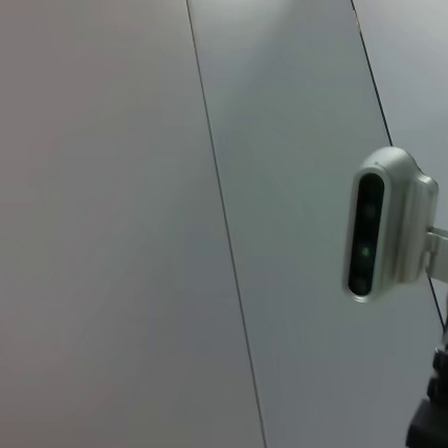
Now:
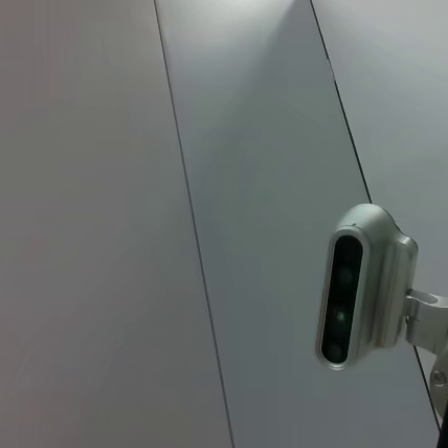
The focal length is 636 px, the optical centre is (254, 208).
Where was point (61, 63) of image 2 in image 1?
[86, 14]
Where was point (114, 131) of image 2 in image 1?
[139, 83]
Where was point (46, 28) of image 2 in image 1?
out of view
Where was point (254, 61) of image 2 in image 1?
[279, 12]
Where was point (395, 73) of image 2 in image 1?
[423, 25]
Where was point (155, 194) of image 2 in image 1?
[179, 146]
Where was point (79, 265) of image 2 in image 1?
[106, 215]
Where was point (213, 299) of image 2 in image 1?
[236, 251]
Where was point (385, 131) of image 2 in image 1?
[411, 84]
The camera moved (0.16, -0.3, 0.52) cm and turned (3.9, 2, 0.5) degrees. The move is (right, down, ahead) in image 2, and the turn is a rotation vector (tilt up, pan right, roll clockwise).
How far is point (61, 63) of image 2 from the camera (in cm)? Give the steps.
In image 1: (86, 14)
Lens distortion: small
With the camera's turn undone = (86, 14) rotated by (-3.9, -2, -0.5) degrees = (64, 60)
Parallax in x = 64 - 61 = 3 px, too small to triangulate
Depth ~ 64.3 cm
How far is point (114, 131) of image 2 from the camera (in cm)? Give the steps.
In image 1: (139, 83)
Lens distortion: small
With the camera's turn undone = (139, 83) rotated by (-3.9, -2, -0.5) degrees = (116, 128)
Parallax in y = 128 - 131 = -3 px, too small to triangulate
Depth ~ 65.9 cm
